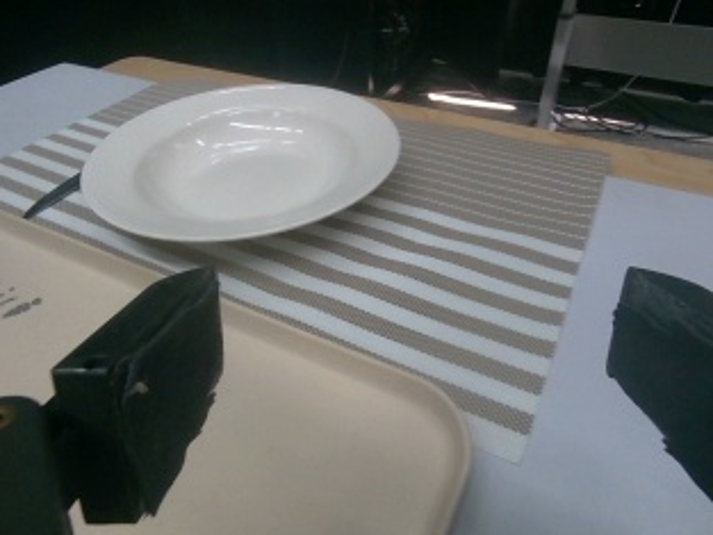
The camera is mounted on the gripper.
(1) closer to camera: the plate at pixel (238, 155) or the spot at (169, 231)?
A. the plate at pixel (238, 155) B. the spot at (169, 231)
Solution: B
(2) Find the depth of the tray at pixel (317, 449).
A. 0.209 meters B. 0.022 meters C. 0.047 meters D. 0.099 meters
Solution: A
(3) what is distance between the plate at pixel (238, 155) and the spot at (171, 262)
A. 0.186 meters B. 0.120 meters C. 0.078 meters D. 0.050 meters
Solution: B
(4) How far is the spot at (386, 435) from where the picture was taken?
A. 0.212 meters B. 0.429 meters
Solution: A
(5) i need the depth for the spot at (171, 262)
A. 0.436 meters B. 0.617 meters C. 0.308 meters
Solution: C
